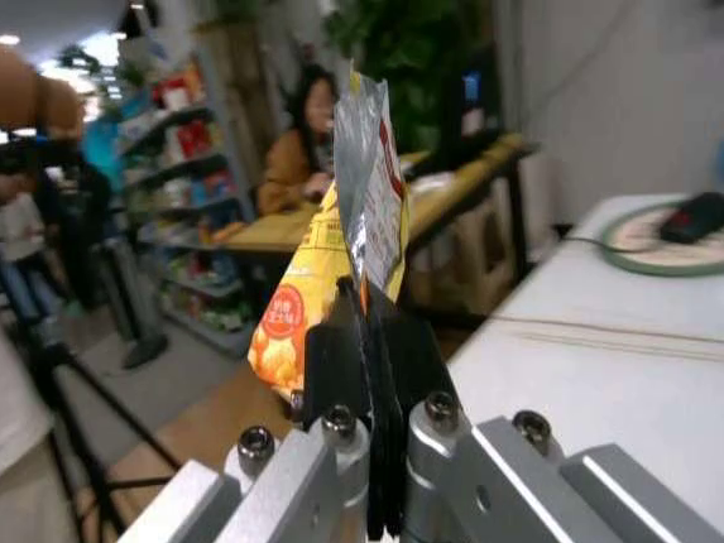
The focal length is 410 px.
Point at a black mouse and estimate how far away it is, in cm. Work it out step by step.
Location: (696, 217)
Edges: (683, 202), (702, 236)
Apparent size = sqrt((702 - 683)^2 + (236 - 202)^2) = 39 px
Real size ≈ 5.4 cm
Depth = focal length * real size / apparent size = 410 * 5.4 / 39 = 56.8 cm
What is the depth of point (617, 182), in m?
2.203
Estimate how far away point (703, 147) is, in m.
1.904
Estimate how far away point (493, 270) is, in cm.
215.0
